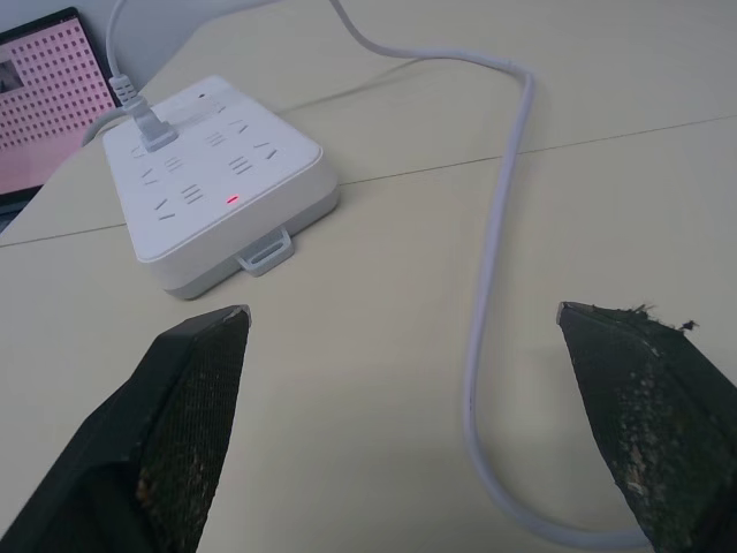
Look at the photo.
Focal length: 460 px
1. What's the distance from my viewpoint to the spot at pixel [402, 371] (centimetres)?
14.5 centimetres
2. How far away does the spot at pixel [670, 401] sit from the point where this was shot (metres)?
0.066 metres
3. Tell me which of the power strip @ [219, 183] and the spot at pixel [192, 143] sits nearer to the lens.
The power strip @ [219, 183]
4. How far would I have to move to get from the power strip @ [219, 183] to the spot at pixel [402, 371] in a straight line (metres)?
0.128 metres
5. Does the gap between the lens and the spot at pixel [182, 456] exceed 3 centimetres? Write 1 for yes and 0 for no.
1
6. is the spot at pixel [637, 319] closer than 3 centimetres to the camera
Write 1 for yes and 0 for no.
0
